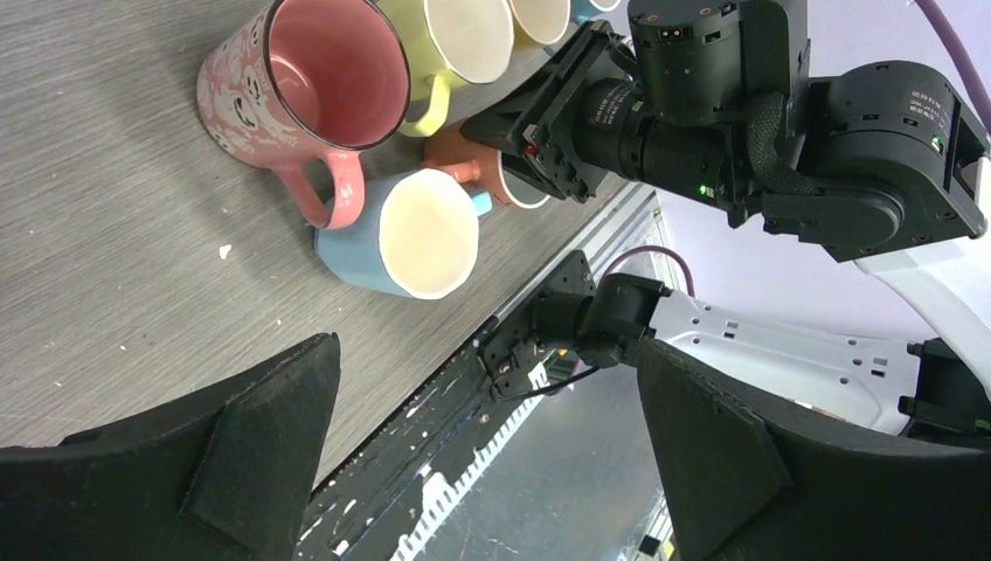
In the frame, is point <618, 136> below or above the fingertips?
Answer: Point <618, 136> appears above the fingertips in the frame.
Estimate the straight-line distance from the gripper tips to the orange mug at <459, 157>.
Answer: Something like 27 cm.
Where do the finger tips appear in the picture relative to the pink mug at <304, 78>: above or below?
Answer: The finger tips appear below the pink mug at <304, 78> in the picture.
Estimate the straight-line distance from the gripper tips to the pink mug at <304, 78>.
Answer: Something like 29 cm.
